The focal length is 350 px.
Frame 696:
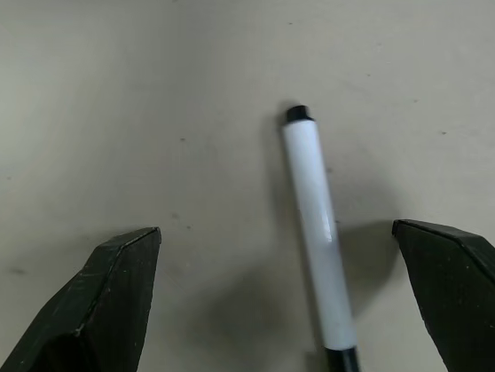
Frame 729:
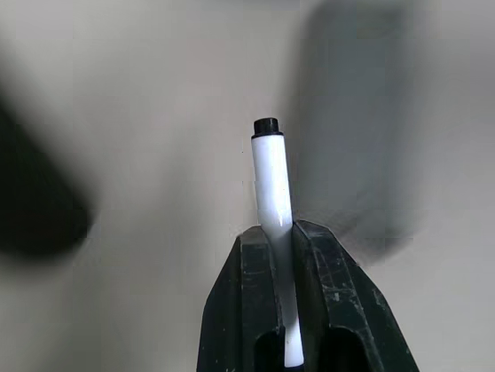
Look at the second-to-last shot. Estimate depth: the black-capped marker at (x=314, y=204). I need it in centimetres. Looks like 10 centimetres.
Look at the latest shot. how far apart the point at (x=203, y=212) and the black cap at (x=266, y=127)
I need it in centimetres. They're about 10 centimetres apart.
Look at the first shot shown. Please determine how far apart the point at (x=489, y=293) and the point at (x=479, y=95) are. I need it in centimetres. Around 7 centimetres.
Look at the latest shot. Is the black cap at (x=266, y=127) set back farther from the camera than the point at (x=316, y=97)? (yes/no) No
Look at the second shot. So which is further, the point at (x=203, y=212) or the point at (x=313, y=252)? That would be the point at (x=203, y=212).
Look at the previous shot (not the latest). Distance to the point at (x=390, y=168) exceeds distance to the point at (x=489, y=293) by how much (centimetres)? The point at (x=390, y=168) sits 4 centimetres further back.
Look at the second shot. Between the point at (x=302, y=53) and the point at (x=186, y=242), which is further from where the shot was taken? I think the point at (x=302, y=53).
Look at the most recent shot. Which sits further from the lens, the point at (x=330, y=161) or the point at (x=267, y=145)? Looks like the point at (x=330, y=161).
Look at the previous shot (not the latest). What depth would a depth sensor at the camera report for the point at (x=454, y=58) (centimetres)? 11 centimetres.
